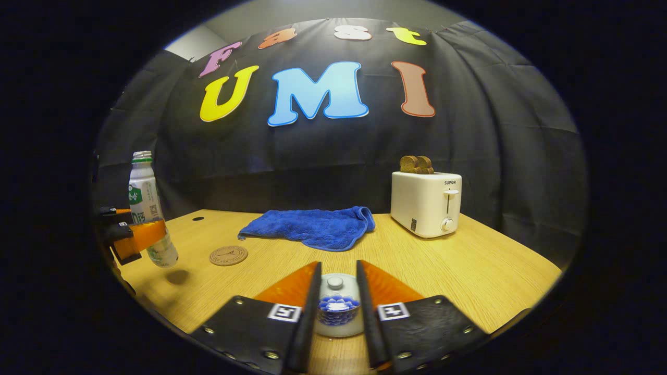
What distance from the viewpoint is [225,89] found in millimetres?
504

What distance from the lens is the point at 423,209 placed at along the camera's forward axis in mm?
338

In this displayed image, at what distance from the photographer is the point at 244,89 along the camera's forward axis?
50.2cm

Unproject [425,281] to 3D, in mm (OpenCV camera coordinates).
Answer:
(140, 158, 195)

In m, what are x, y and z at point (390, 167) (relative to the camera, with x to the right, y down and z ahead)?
(0.197, -0.095, 0.564)

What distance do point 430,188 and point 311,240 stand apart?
0.981 ft

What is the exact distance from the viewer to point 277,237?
40.6cm

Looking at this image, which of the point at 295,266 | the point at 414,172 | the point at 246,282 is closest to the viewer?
the point at 246,282

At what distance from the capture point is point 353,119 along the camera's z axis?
532 millimetres

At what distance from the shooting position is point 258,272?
24.3 cm

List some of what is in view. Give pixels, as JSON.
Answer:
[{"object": "wooden table", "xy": [468, 265]}]

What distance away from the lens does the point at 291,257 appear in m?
0.308

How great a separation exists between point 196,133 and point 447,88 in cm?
119.0

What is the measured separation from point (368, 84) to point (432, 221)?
0.570 m

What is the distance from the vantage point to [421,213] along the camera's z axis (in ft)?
1.130

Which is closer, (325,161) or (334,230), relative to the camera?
(334,230)

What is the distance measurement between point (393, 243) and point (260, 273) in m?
0.287

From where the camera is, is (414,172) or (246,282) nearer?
(246,282)
